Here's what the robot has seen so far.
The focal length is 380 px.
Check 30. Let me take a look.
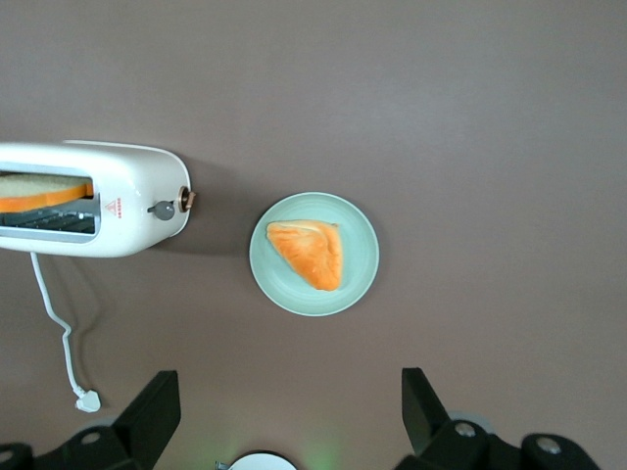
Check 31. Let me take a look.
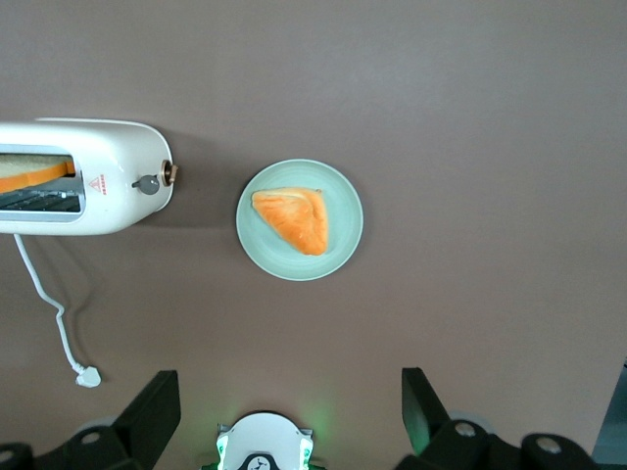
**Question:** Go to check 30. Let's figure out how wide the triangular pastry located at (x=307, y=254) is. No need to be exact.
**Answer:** 0.09 m.

